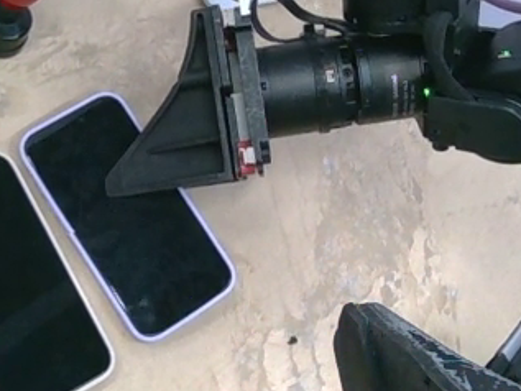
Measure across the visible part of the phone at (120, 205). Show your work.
Real span ≈ 15.7 cm
Edges: (59, 113), (195, 317)
Span in the image = √((195 - 59)² + (317 - 113)²) = 245 px
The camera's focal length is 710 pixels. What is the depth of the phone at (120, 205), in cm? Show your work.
Distance = focal length · real span / span in the image = 710 · 15.7 / 245 = 45.5 cm
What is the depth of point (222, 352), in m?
0.455
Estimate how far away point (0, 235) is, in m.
0.401
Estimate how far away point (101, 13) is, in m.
0.519
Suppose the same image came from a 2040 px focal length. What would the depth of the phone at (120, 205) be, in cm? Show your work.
Distance = focal length · real span / span in the image = 2040 · 15.7 / 245 = 130.7 cm
